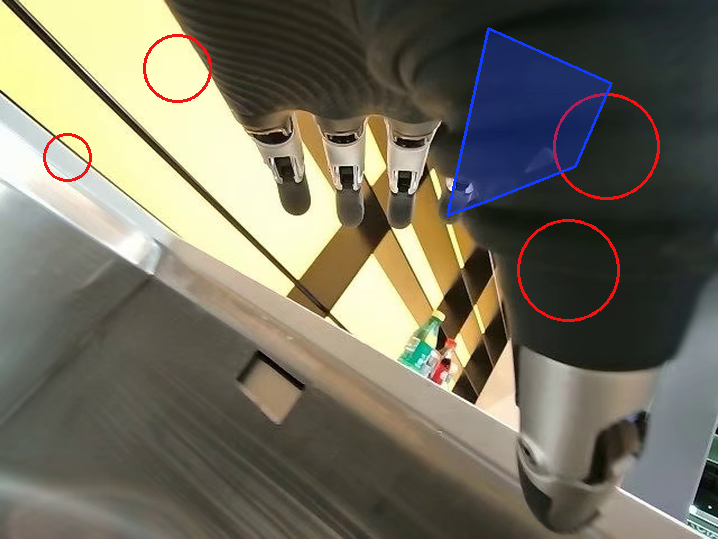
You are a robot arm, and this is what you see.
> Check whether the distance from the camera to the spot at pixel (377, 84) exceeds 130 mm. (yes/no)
No.
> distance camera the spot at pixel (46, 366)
About 237 mm.
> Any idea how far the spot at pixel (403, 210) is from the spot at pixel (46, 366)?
About 259 mm.
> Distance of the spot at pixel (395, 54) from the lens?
About 57 mm.
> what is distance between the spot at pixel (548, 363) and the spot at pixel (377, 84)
About 65 mm.
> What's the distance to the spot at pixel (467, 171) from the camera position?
About 61 mm.
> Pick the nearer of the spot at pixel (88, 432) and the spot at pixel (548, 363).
The spot at pixel (548, 363).
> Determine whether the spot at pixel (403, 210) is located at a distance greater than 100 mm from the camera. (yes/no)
Yes.
